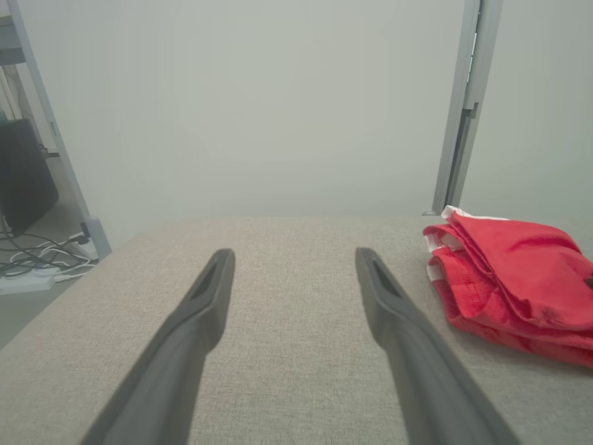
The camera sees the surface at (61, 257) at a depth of 46.3 inches.
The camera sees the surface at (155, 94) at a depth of 27.6 inches.
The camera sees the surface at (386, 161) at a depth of 28.8 inches.
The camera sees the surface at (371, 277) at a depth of 3.5 inches.
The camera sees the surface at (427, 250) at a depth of 14.4 inches.
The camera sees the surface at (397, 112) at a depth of 27.2 inches.
